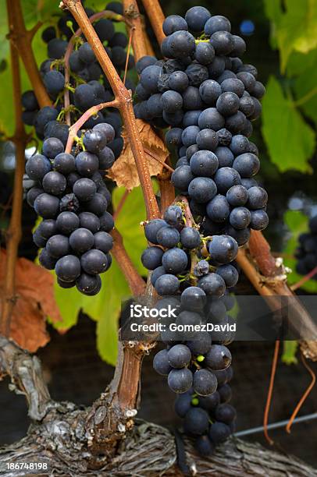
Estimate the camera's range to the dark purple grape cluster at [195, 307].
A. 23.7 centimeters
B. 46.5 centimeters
B
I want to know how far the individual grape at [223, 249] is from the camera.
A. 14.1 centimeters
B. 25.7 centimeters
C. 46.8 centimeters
C
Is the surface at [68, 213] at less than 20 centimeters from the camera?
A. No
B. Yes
A
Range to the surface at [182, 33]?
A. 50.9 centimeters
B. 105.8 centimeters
A
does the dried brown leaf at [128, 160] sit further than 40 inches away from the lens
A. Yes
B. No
B
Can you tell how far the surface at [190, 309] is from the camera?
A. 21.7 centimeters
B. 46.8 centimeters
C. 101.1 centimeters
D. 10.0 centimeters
B
